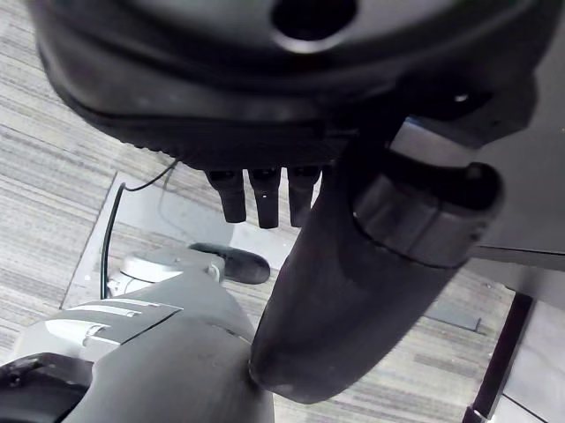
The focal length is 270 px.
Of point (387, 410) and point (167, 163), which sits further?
point (387, 410)

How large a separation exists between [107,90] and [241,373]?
148 mm

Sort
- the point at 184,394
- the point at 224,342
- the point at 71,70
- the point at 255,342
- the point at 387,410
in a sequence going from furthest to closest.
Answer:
the point at 387,410 → the point at 224,342 → the point at 184,394 → the point at 255,342 → the point at 71,70

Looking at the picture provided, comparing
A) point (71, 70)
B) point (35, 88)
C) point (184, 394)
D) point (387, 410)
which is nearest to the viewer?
point (71, 70)

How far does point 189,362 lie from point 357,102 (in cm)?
15.1

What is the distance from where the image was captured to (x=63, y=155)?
0.569 meters

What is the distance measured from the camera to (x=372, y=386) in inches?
28.59

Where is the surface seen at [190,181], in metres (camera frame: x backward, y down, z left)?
(-0.615, -0.094, 0.245)

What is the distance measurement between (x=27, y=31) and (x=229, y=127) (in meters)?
0.832

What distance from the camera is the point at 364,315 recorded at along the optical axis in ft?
0.217

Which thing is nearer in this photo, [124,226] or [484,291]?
[124,226]

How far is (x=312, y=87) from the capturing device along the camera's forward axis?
0.050m

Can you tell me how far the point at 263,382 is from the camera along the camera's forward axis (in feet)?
0.321

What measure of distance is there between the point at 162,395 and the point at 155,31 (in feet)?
0.441

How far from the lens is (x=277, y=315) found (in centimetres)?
8.2

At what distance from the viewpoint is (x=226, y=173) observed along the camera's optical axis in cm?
11.4

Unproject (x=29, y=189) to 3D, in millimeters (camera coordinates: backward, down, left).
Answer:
(-562, -70, 564)

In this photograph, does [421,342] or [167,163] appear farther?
[421,342]

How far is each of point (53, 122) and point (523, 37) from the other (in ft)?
2.556

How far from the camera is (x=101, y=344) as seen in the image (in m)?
0.161

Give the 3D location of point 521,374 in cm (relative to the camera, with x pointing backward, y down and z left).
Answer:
(-68.6, 38.5, -56.5)

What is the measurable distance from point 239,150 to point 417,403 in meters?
0.923

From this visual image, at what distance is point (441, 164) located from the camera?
0.050 meters
